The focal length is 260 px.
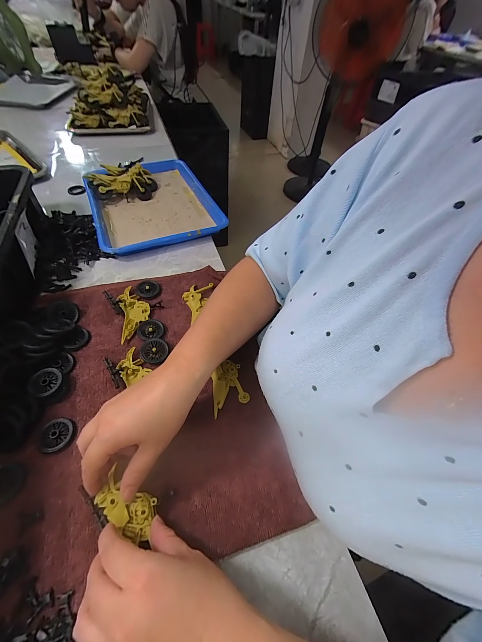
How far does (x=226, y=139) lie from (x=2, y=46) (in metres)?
1.109

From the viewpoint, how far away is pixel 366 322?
19.5 cm

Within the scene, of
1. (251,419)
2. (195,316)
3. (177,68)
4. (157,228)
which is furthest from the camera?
(177,68)

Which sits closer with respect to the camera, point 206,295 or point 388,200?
point 388,200

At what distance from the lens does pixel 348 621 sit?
225 millimetres

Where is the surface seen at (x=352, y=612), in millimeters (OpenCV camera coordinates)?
(98, 257, 228)

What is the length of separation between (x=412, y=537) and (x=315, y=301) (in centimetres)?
18.2

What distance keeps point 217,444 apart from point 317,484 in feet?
0.388

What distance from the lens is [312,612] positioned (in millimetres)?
227

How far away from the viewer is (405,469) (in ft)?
0.577

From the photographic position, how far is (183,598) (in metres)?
0.164

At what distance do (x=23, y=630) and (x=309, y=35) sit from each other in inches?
116.18

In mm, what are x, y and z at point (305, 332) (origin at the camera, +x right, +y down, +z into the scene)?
(59, 10, 237)

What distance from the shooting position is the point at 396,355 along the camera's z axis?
0.179 m

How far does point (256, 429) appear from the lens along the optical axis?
30.7 centimetres

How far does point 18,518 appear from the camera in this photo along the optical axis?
249 millimetres

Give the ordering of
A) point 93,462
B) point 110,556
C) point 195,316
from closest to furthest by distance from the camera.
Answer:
1. point 110,556
2. point 93,462
3. point 195,316

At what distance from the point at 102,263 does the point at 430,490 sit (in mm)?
538

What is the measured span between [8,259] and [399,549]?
54.2 centimetres

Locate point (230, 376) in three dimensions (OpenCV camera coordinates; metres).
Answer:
(-0.014, 0.070, 0.331)

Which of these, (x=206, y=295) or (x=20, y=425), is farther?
(x=206, y=295)

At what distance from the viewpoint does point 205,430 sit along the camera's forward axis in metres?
0.303

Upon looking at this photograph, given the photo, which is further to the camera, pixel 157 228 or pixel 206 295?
pixel 157 228
